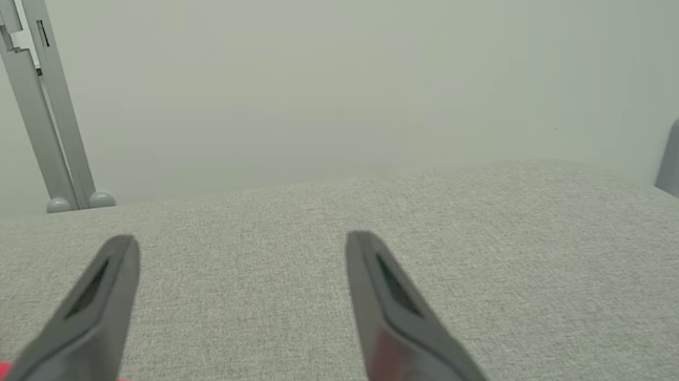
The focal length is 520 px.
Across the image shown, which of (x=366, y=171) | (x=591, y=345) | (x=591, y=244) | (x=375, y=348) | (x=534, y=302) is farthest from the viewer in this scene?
(x=366, y=171)

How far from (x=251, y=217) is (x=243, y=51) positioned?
377 millimetres

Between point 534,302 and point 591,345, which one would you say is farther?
point 534,302

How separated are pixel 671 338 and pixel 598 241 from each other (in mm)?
91

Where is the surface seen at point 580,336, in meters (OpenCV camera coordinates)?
(0.119, 0.074, 0.290)

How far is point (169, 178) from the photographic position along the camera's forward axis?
0.764 meters

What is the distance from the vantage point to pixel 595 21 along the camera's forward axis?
81.7 centimetres

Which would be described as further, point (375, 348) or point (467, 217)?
point (467, 217)

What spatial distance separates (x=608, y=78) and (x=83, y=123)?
2.531 ft

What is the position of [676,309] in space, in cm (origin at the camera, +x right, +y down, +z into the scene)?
(17.5, 6.3, 31.2)

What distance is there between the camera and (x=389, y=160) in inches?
32.90

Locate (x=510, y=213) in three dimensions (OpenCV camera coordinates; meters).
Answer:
(0.119, 0.017, 0.407)

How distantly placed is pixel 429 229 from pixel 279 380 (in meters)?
0.173

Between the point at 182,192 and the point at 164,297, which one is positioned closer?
the point at 164,297

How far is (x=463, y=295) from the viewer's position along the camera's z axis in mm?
316

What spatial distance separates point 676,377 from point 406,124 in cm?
58.4

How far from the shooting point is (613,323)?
29.8cm

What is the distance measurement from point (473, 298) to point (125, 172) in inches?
23.21

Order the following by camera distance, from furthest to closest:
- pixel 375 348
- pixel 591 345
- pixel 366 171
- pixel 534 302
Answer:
1. pixel 366 171
2. pixel 534 302
3. pixel 591 345
4. pixel 375 348

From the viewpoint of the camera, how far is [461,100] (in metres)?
0.821

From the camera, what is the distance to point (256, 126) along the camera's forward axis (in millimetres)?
763

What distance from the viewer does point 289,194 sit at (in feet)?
1.472

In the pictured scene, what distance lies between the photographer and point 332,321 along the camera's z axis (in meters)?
0.293
